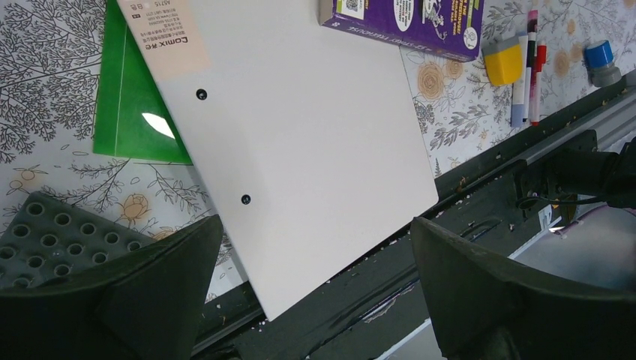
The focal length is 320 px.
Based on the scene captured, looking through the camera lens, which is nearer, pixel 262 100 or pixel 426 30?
pixel 262 100

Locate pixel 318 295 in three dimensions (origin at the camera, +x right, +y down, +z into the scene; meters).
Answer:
(-0.001, 0.113, 0.325)

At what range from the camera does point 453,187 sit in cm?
41.2

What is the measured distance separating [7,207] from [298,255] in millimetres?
210

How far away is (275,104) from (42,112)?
16.0 cm

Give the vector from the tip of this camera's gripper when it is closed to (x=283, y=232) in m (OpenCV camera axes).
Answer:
(-0.030, 0.024, 0.132)

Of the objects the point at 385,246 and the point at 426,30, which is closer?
the point at 426,30

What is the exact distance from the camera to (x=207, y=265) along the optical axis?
13.0 cm

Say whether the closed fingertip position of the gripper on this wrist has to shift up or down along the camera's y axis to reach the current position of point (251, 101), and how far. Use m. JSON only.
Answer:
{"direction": "up", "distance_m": 0.083}

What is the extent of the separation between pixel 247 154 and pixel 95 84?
0.382ft

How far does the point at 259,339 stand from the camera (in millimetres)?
303

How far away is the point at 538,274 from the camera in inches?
3.26

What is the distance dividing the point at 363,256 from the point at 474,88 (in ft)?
0.81

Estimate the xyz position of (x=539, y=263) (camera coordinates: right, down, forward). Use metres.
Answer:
(0.339, 0.124, 0.492)

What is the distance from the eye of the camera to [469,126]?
15.68 inches

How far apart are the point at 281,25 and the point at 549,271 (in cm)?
53.7

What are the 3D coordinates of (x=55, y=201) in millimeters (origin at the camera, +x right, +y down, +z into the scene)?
(-180, 12, 218)

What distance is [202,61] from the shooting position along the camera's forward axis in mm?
232

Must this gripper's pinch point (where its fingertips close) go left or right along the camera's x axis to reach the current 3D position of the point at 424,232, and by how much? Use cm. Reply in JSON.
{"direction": "right", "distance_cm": 4.4}

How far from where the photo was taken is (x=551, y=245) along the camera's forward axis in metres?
0.50

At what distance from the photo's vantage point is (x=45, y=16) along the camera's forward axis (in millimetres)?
211

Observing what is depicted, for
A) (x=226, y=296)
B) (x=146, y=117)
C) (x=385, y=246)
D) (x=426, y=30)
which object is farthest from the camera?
(x=385, y=246)

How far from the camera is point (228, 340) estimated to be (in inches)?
11.52

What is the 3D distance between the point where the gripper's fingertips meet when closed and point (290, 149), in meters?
0.14

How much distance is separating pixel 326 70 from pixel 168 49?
5.18 inches

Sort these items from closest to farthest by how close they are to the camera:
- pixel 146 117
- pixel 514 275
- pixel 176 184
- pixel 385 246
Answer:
pixel 514 275 → pixel 146 117 → pixel 176 184 → pixel 385 246

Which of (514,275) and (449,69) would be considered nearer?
(514,275)
